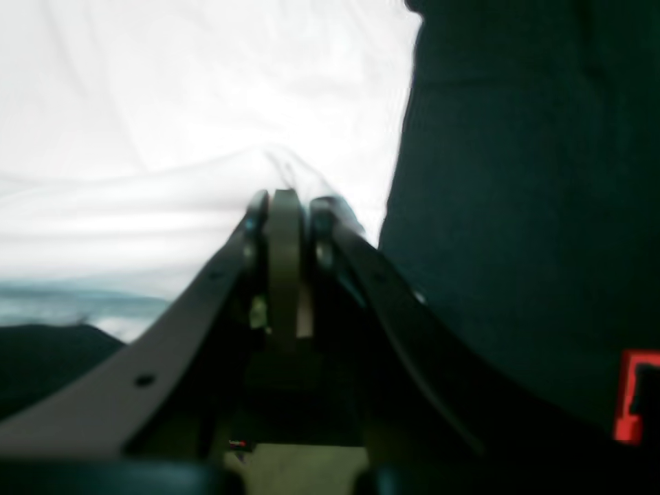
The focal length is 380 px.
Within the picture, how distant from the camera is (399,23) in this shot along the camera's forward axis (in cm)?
20.9

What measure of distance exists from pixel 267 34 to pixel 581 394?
0.889 feet

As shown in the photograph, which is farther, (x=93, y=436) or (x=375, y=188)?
(x=375, y=188)

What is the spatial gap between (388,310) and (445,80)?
17.9cm

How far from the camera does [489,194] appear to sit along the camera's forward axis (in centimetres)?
21.6

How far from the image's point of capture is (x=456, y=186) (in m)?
0.217

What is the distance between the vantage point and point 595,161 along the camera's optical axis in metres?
0.211

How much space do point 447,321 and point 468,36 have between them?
15.7cm

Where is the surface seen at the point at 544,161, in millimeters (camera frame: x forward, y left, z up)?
(213, -115, 46)

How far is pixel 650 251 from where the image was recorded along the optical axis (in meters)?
0.214

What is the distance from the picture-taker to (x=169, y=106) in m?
0.223

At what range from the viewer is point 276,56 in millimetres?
215

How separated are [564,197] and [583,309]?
0.205 ft

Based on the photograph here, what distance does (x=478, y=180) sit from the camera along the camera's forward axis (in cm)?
21.6

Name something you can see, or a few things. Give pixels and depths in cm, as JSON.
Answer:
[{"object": "red marker", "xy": [629, 428], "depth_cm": 21.6}, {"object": "T-shirt", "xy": [133, 102], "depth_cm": 22.4}]

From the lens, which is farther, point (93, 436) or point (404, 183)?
point (404, 183)

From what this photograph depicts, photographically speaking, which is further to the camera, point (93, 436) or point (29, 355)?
point (29, 355)

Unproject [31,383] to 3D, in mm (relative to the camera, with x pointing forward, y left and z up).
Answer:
(253, 216, -99)
